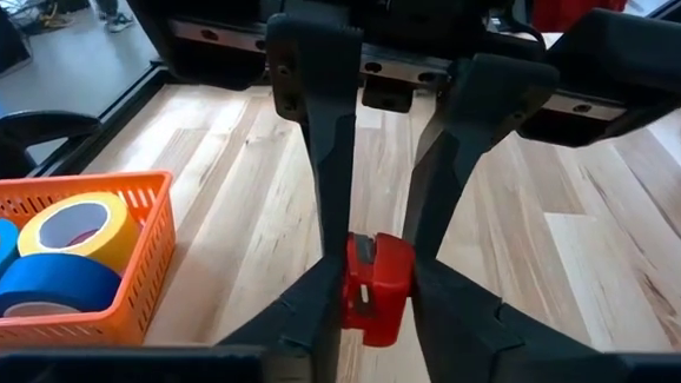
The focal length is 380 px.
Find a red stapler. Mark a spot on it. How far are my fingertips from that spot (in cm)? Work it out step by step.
Where the fingertips would meet: pixel (378, 277), depth ~ 11.0 cm
Red stapler: pixel (374, 288), depth ~ 9.6 cm
Ahead = object depth - fingertip depth = 9.6 - 11.0 = -1.4 cm
Right of the fingertips ~ -0.2 cm
Down from the fingertips ~ 0.0 cm
Straight-line distance = sqrt(ahead**2 + right**2 + down**2) = sqrt((-1.4)**2 + (-0.2)**2 + 0.0**2) = 1.4 cm
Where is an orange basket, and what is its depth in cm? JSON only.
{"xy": [140, 272], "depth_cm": 21.6}
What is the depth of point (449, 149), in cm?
12.5
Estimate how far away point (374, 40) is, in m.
0.141
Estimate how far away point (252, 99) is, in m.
0.458
